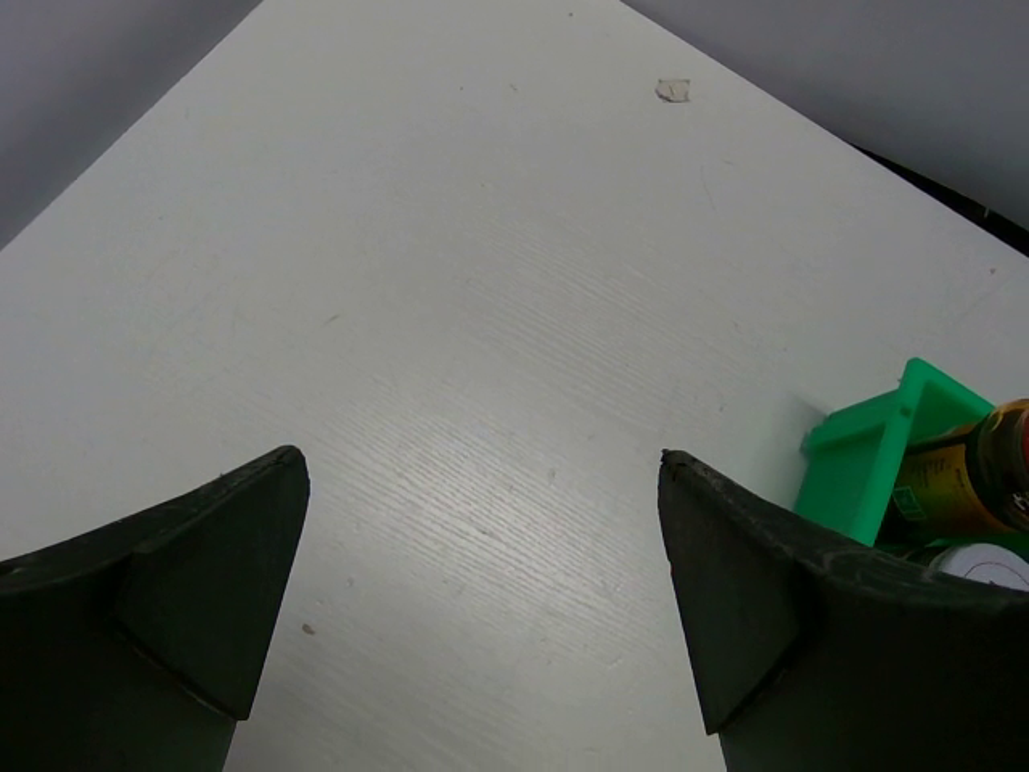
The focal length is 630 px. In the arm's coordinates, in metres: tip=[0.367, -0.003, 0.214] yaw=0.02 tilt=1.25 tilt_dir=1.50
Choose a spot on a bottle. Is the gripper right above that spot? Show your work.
Bottle: pixel (962, 481)
Spot straight below the gripper: (402, 552)
Offset right in the picture ≈ 0.259 m
Offset up in the picture ≈ 0.029 m
Picture right, in the arm's axes = (cos(yaw), sin(yaw)) = (cos(0.02), sin(0.02)) = (1.000, 0.020)
Picture up, in the arm's axes = (-sin(yaw), cos(yaw)) = (-0.020, 1.000)
Move = offset right * picture right + offset up * picture up = 0.259 * (1.000, 0.020) + 0.029 * (-0.020, 1.000) = (0.258, 0.034) m
Goal = tip + move = (0.367, -0.003) + (0.258, 0.034) = (0.625, 0.031) m
Length of the move = sqrt(0.258^2 + 0.034^2) = 0.260 m
Lined up (within 0.02 m)? 0.260 >= 0.02, so no
